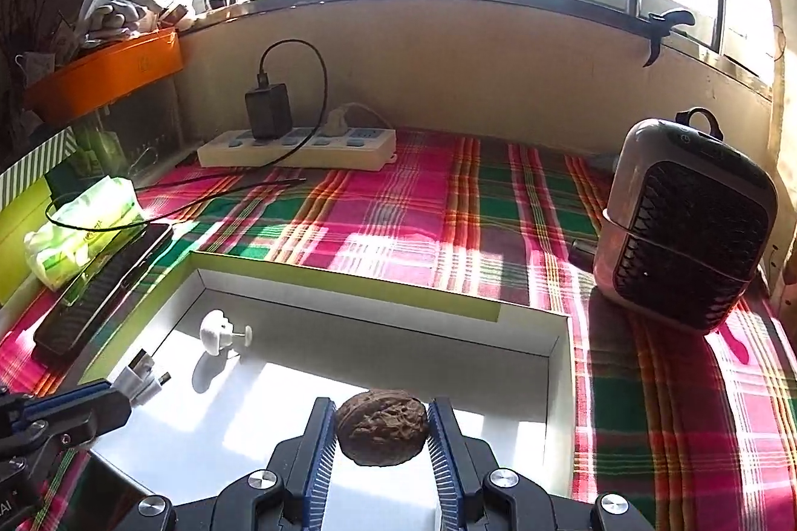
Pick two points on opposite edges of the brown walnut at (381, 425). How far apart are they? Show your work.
Real size ≈ 2.5 cm
Endpoints: (381, 389), (381, 467)
Size in pixels = 467 - 389 = 78 px
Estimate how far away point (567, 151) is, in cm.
42.4
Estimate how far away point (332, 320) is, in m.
0.23
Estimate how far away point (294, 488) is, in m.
0.08
